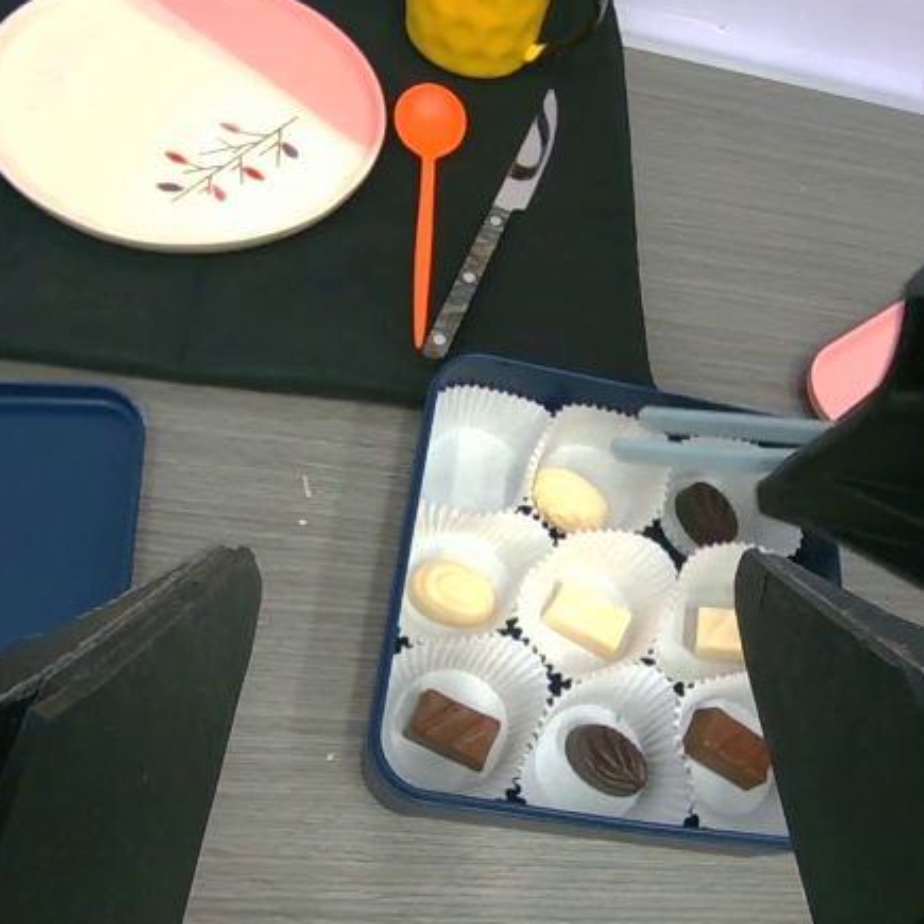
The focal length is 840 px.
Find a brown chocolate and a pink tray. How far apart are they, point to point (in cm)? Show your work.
Brown chocolate: pixel (721, 744), depth ≈ 34.7 cm
Pink tray: pixel (848, 368), depth ≈ 47.3 cm
Gap in the image plane ≈ 20.1 cm
Depth gap = 47.3 - 34.7 = 12.6 cm
Total distance = sqrt(gap in the image plane^2 + depth gap^2) = sqrt(20.1^2 + 12.6^2) = 23.7 cm
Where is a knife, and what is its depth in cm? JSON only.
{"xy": [527, 166], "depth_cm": 48.7}
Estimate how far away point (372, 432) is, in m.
0.39
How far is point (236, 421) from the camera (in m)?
0.38
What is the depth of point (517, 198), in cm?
47.3
